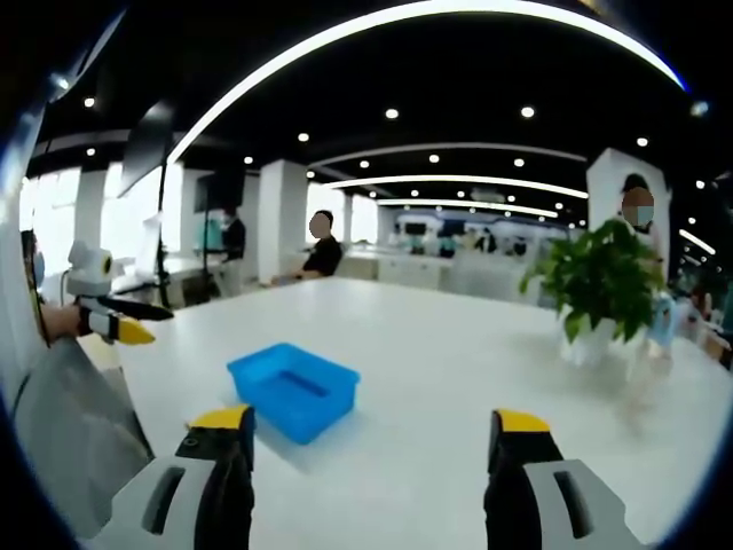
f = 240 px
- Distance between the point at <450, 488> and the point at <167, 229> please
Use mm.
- 4236mm
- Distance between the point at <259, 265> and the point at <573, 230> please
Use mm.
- 6344mm
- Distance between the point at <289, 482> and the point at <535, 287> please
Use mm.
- 2534mm
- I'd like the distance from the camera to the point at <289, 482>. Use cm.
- 18.0cm
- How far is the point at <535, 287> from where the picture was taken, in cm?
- 201.8cm
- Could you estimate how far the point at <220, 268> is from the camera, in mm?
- 2011mm
